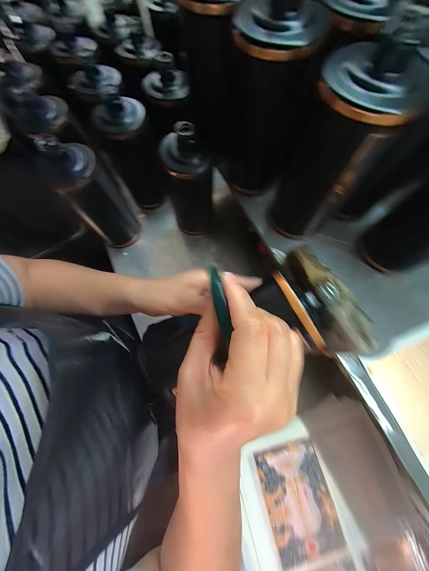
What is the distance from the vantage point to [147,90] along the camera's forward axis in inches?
13.28

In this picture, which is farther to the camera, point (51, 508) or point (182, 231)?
point (182, 231)

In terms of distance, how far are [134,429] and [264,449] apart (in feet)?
0.72

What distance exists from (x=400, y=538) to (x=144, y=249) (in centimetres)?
62.9

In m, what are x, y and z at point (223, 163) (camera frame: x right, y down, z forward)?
(0.015, -0.204, 0.344)

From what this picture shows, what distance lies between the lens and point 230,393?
10.7cm

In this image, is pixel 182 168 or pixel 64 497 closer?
pixel 64 497

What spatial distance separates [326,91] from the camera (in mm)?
158

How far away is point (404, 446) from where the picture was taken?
0.23 metres

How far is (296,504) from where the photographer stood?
1.010 feet

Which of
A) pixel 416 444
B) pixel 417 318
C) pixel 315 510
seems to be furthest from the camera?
pixel 315 510

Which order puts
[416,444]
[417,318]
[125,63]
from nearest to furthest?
[416,444] → [417,318] → [125,63]

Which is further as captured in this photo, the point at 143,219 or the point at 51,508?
the point at 143,219

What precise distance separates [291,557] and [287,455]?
11.9cm

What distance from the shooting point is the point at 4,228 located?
0.46 metres

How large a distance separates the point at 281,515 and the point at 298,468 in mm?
65

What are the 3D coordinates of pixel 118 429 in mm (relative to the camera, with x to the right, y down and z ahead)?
(-100, 151, 216)

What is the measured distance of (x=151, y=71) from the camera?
1.164 feet

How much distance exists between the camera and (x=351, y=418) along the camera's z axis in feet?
1.10

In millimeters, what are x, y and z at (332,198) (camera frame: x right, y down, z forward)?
(129, -96, 226)

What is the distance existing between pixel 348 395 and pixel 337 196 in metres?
0.32

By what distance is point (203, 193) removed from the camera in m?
0.43

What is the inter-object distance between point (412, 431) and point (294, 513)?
21.9 centimetres
